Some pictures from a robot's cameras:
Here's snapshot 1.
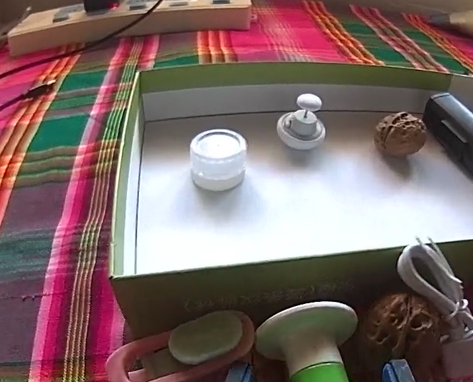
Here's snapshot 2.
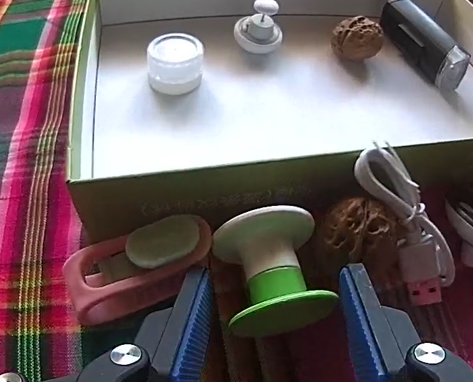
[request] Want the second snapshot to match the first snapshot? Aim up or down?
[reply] up
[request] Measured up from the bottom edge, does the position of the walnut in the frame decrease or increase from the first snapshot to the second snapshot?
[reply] increase
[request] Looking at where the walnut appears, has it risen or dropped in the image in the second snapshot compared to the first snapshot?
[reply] risen
